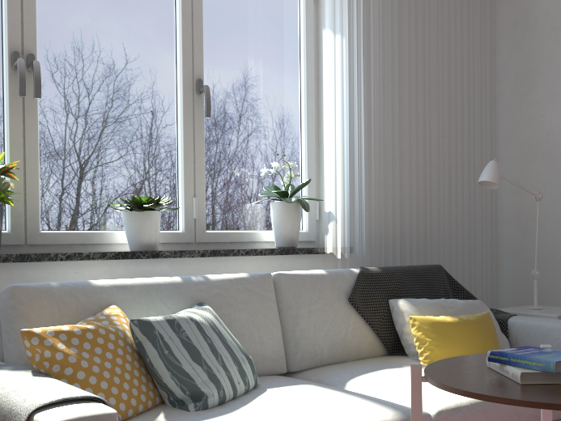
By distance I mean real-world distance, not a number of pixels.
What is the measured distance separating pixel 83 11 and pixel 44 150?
0.61 metres

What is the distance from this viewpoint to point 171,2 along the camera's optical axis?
3302mm

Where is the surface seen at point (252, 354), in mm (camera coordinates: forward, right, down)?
(2674, -103, 540)

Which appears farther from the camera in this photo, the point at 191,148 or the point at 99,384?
the point at 191,148

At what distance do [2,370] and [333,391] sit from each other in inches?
41.1

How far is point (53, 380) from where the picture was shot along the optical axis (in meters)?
1.84

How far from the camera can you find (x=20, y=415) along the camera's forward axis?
1.58 m

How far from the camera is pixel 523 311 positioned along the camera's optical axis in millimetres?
3567

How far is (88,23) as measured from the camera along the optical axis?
3059 mm

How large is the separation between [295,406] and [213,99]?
1713mm

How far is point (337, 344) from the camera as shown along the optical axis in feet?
9.62

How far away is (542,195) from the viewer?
3712 millimetres

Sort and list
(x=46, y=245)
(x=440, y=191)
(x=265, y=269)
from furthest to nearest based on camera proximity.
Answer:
(x=440, y=191)
(x=265, y=269)
(x=46, y=245)

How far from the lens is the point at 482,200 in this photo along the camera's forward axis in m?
4.07

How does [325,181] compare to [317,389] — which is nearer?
[317,389]

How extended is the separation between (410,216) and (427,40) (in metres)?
0.95

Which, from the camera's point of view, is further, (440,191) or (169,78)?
(440,191)

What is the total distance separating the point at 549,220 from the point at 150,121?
2.28 meters

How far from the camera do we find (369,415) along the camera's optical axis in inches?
83.3

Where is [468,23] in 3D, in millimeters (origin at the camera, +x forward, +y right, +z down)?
(4044, 1048, -1038)

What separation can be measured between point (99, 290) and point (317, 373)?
91 cm

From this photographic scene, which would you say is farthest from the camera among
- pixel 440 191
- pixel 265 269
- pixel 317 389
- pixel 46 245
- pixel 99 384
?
pixel 440 191

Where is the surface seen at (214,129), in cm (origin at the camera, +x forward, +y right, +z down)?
(341, -31, -38)
